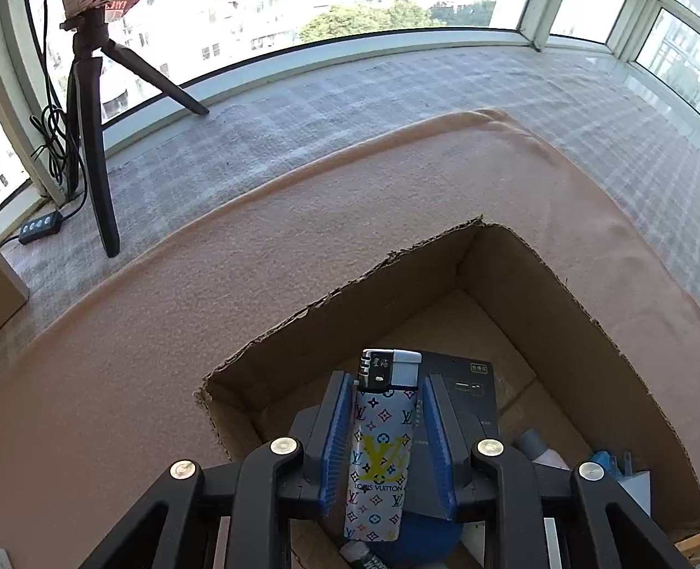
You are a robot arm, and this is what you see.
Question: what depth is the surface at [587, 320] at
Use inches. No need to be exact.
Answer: ~6 in

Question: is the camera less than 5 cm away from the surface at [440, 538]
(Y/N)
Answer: N

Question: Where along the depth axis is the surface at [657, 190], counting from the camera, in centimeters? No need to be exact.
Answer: ~32 cm

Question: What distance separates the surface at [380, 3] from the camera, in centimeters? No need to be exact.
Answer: ~37 cm

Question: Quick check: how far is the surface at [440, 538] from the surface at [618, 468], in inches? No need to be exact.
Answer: ~5 in

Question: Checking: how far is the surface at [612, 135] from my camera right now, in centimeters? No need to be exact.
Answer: ~37 cm

